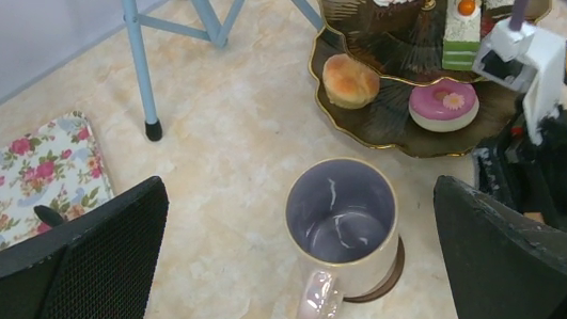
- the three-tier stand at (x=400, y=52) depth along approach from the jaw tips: 22.6 centimetres
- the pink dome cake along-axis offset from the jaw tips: 23.5 centimetres
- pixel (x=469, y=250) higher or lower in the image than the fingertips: Lower
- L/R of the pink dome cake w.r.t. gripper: Right
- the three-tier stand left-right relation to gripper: Right
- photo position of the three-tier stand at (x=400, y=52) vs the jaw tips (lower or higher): Higher
